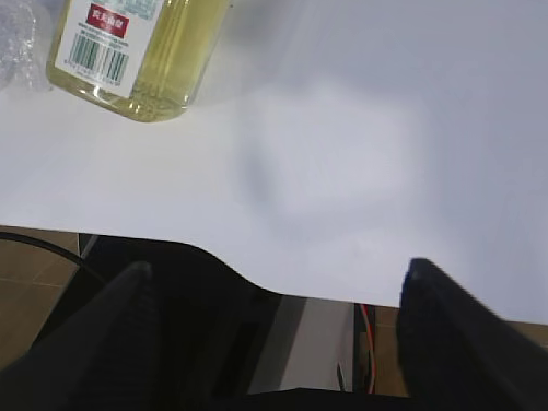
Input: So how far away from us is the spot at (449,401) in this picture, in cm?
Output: 9.5 centimeters.
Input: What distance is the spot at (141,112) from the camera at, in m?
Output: 0.238 meters.
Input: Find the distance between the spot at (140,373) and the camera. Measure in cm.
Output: 10.9 centimeters.
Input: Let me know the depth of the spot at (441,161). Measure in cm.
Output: 27.5 centimeters.
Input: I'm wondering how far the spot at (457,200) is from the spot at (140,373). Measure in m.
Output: 0.211 meters.
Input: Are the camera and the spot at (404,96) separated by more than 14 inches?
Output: No.
